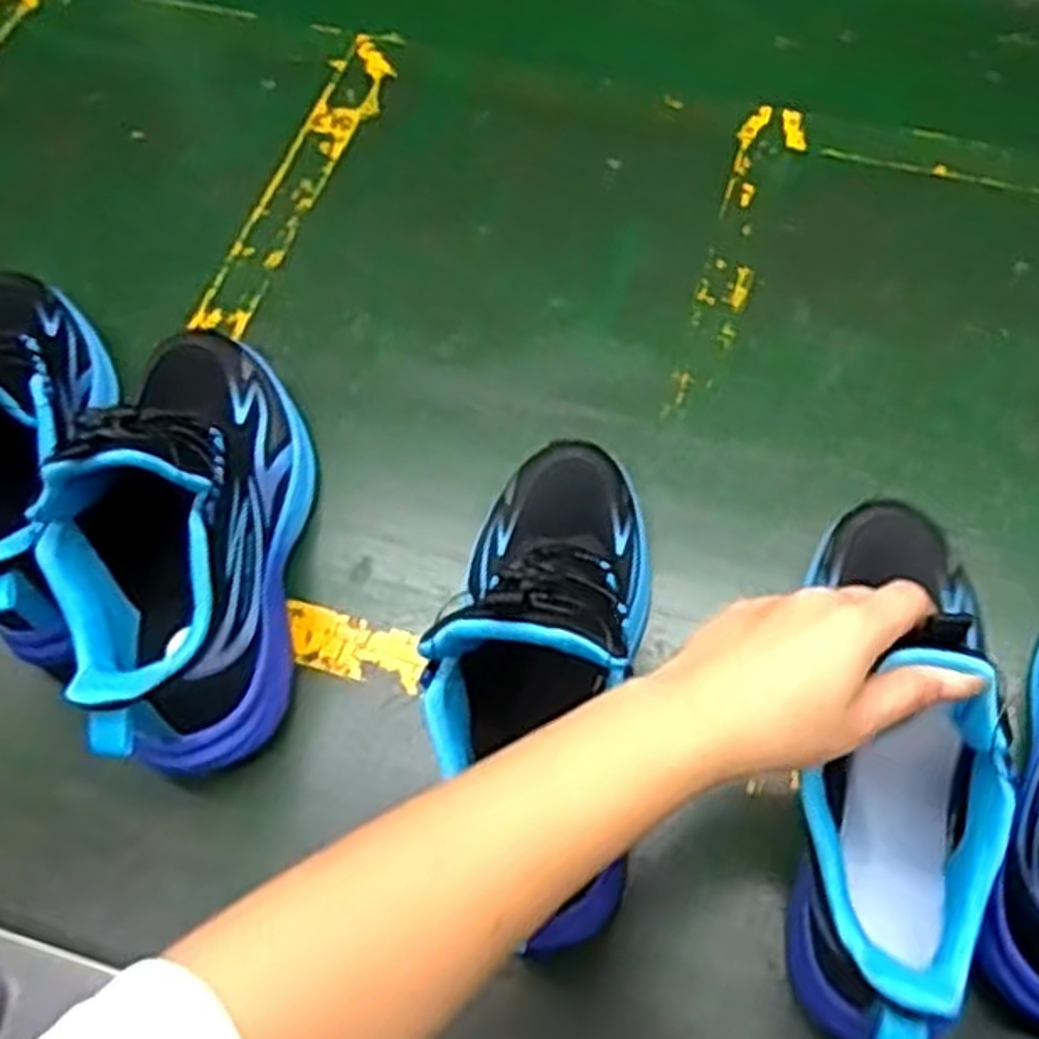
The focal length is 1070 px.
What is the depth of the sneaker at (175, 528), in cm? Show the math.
Edge pixels: (217, 331), (163, 774)
Actual size across the line of sight ≈ 22.4 cm
Size in pixels = √((217 - 163)² + (774 - 331)²) = 446 px
Distance = focal length · actual size / size in pixels = 1070 · 22.4 / 446 = 53.7 cm
